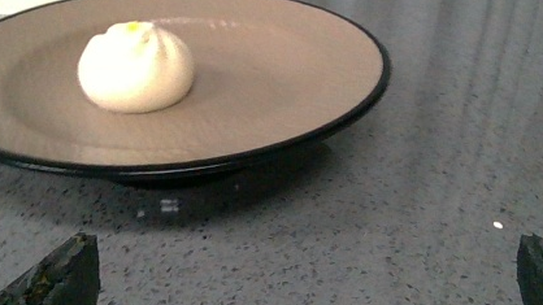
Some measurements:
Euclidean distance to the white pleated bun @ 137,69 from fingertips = 17 cm
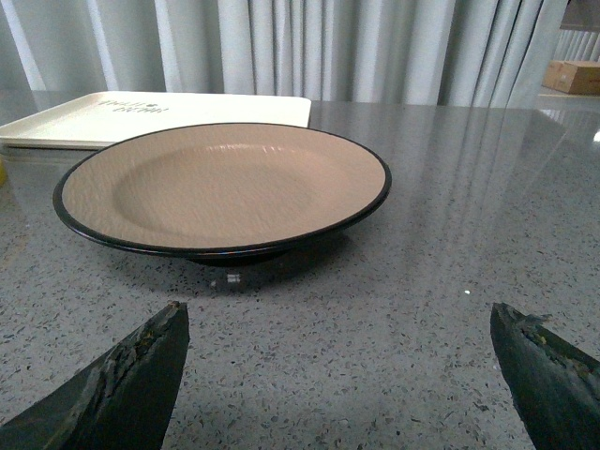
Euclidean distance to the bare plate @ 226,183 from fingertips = 23 cm
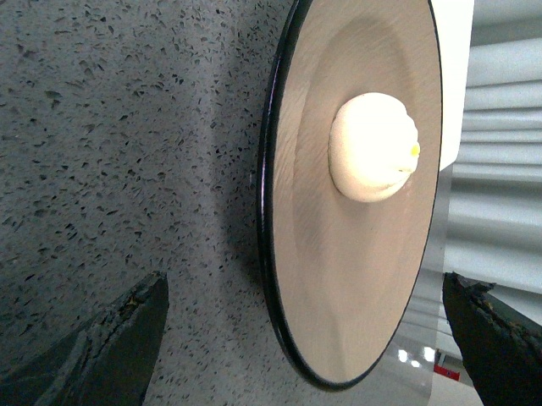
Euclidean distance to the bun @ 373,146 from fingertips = 9 cm
